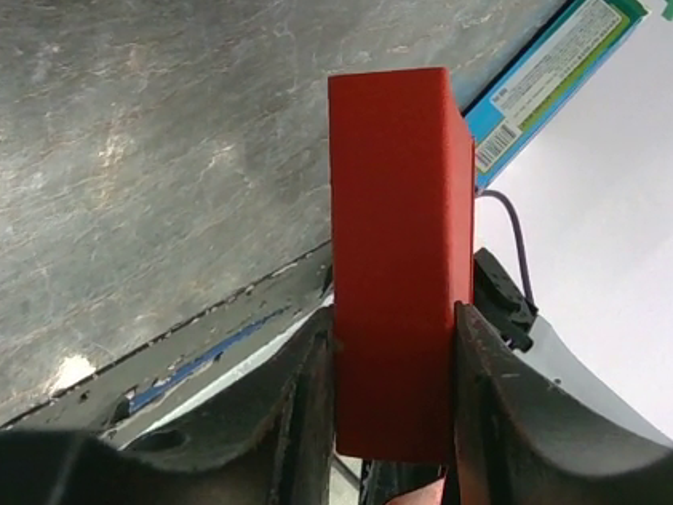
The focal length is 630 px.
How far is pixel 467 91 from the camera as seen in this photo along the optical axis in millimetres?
437

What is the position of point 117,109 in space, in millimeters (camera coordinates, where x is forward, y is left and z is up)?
(175, 59, 39)

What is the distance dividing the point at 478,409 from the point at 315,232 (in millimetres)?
308

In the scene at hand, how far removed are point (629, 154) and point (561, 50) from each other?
0.307m

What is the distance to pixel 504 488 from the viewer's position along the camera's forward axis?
0.089 meters

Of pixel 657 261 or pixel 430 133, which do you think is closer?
pixel 430 133

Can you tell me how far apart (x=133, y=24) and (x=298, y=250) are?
0.839 feet

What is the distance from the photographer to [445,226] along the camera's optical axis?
12.6cm

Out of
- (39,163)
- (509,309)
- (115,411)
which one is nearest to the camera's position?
(39,163)

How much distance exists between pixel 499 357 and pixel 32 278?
0.522 ft

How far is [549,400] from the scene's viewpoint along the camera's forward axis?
0.276 feet

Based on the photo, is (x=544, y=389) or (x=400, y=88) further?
(x=400, y=88)

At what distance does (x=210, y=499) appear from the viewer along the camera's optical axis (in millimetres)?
65

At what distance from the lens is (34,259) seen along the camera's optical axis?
0.199 metres

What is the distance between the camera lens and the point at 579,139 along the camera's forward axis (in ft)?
2.397

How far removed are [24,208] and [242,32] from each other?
79 mm

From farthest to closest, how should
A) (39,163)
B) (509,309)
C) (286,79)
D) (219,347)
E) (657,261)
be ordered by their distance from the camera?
(657,261) > (509,309) > (219,347) > (286,79) > (39,163)

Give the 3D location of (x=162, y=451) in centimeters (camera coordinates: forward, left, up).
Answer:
(6.8, 1.8, -2.1)

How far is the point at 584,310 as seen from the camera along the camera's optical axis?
815mm

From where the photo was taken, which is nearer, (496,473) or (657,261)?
(496,473)

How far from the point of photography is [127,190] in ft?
0.685

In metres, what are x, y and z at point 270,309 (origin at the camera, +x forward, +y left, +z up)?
(0.447, 0.045, -0.039)

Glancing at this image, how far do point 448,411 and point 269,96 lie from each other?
0.467ft
